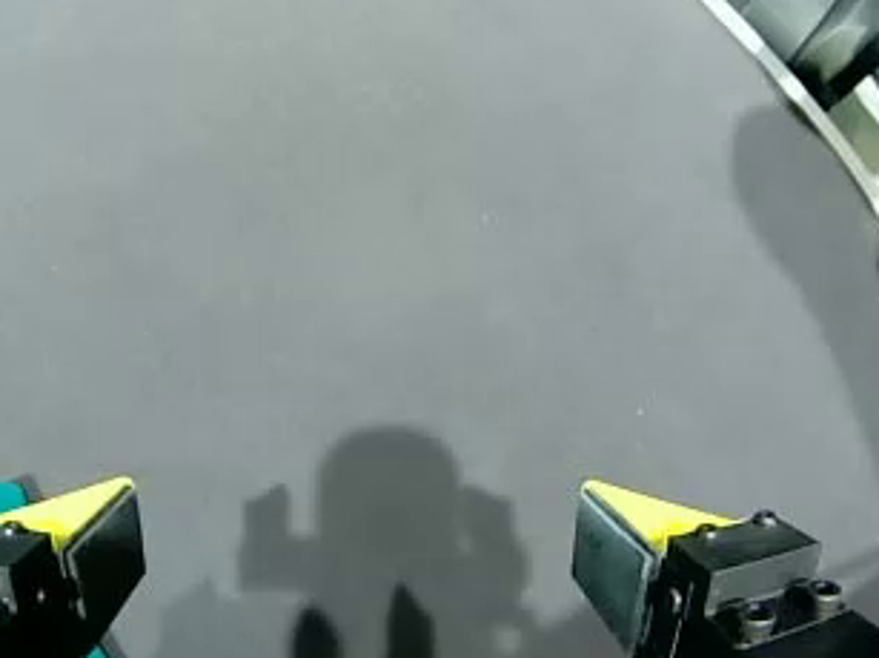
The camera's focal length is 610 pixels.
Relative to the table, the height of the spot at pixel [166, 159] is 0.000 m.
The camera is 0.301 m above the table.
